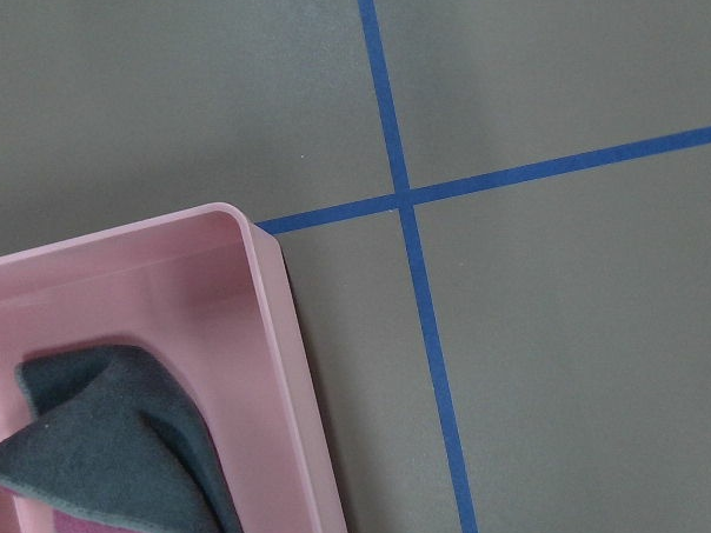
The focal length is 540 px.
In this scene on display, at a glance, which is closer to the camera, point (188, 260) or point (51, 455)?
point (51, 455)

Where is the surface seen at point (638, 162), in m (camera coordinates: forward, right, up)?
(0.346, 0.181, 0.066)

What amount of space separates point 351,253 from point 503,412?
0.144 metres

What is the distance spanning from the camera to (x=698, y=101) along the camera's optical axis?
342mm

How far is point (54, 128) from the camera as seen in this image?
0.376 m

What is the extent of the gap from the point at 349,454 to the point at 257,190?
188mm

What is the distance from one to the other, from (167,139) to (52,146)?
0.082 meters

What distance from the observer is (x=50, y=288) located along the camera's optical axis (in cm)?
37.8

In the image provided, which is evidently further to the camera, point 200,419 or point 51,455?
point 200,419

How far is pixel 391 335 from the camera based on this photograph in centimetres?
36.1

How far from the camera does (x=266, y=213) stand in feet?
1.199

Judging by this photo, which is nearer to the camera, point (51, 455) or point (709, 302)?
point (51, 455)

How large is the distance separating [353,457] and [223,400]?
0.096 meters

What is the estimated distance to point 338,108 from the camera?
0.360 m

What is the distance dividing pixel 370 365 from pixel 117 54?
0.272 meters

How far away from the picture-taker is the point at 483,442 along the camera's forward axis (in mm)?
358

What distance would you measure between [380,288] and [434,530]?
16.4cm

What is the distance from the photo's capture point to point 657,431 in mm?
349

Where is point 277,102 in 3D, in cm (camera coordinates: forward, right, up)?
(36.3, -5.2, 10.9)

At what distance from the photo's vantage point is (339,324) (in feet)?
1.192

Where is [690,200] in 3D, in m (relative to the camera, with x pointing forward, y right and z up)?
(0.344, 0.213, 0.042)
